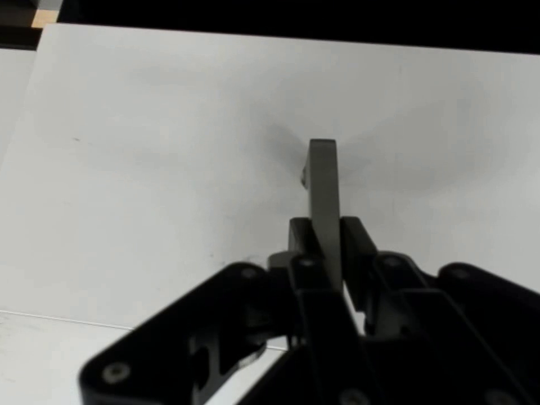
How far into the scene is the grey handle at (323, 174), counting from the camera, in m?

0.172

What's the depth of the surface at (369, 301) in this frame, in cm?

13.7

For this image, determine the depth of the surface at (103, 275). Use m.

0.198

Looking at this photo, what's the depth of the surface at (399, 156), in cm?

22.1

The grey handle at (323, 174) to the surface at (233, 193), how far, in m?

0.059

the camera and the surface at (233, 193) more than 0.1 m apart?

Yes

